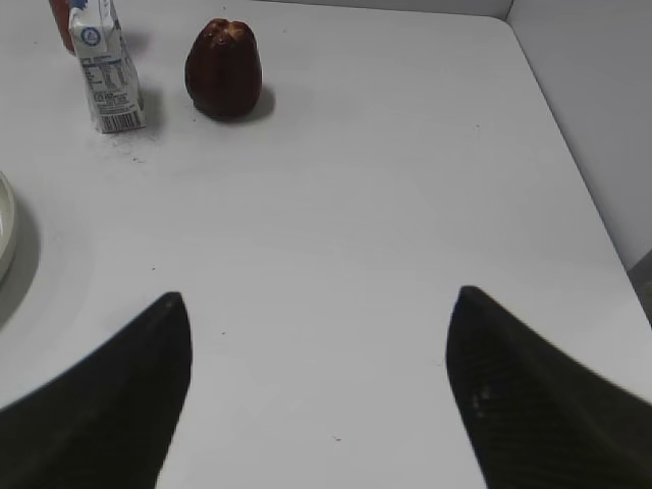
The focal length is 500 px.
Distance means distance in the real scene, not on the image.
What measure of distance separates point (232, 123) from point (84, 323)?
0.224 m

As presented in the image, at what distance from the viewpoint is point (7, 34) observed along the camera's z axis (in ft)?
1.768

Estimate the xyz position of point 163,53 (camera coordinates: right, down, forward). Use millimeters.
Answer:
(-175, -183, 535)

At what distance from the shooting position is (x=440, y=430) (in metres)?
0.307

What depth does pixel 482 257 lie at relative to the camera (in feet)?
1.288

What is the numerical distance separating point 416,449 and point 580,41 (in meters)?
0.407

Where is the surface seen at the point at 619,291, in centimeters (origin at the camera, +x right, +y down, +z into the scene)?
(22.0, 5.0, 38.1)

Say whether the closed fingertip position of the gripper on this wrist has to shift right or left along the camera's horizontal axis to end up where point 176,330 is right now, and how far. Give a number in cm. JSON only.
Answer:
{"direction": "left", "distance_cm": 3.1}

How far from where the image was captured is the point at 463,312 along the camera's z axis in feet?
0.363

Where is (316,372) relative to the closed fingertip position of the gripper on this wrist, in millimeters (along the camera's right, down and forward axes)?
(-7, 69, 203)

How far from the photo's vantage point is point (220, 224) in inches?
15.61

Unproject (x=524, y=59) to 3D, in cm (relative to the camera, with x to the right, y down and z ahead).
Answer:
(22.1, -18.8, 56.8)

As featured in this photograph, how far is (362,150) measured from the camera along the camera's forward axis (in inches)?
18.14

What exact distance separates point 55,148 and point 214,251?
18.3 centimetres

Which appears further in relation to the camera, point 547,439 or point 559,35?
point 559,35

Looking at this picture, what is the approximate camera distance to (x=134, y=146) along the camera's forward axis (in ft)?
1.463

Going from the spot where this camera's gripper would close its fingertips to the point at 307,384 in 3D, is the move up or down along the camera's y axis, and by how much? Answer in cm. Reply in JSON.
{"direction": "down", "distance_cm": 7.5}

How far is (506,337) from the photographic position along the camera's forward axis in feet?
0.309

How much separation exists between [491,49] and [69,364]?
0.523 meters

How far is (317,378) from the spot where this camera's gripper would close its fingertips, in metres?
0.213

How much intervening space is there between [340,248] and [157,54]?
1.020 feet

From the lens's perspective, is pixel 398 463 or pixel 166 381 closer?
pixel 166 381

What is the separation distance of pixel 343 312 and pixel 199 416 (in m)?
0.115

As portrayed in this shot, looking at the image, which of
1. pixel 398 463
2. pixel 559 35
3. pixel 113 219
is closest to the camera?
pixel 398 463

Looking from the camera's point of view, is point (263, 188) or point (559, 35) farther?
point (559, 35)

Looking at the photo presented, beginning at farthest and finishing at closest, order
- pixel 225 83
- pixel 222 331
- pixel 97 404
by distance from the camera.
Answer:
1. pixel 225 83
2. pixel 222 331
3. pixel 97 404

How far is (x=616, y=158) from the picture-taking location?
429 millimetres
